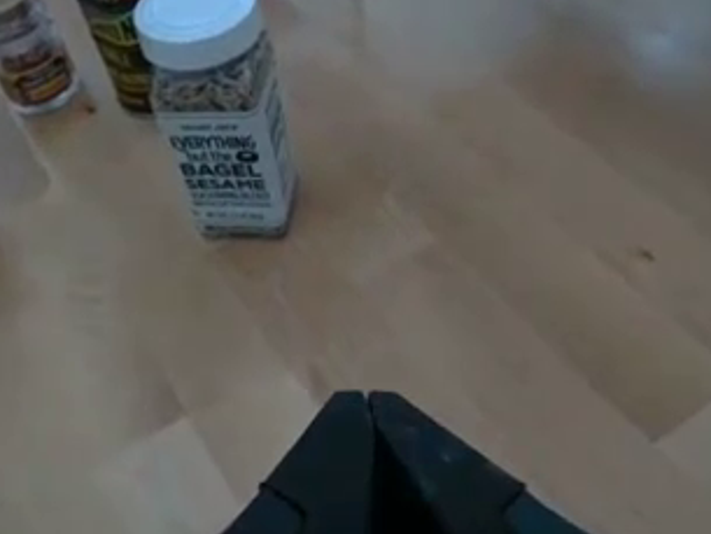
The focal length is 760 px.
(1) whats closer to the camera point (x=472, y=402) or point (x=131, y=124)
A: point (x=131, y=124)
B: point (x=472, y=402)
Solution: B
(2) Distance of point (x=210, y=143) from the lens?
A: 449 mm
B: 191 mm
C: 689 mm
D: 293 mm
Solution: D
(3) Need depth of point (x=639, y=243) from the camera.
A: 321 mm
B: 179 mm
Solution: A
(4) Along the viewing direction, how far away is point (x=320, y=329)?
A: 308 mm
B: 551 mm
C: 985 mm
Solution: A
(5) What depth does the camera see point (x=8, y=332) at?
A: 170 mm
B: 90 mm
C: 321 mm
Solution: C
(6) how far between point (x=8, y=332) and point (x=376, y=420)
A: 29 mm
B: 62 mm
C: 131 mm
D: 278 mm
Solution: D
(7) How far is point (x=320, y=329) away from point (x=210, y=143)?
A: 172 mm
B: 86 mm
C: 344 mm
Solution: B
